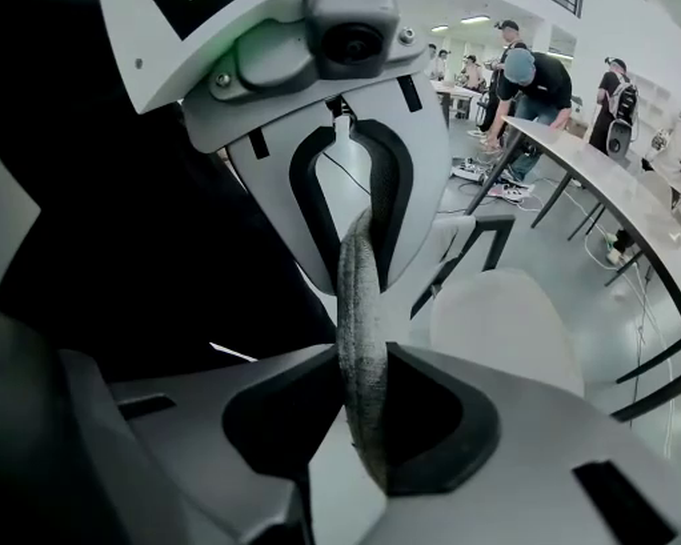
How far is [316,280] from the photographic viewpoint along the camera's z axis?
0.402ft

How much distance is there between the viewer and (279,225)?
0.111 metres

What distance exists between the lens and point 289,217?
0.109m

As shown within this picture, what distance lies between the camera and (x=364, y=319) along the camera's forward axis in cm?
7.8

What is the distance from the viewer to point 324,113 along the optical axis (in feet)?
0.300

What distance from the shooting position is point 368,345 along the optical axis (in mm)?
74

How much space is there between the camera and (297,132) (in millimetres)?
95
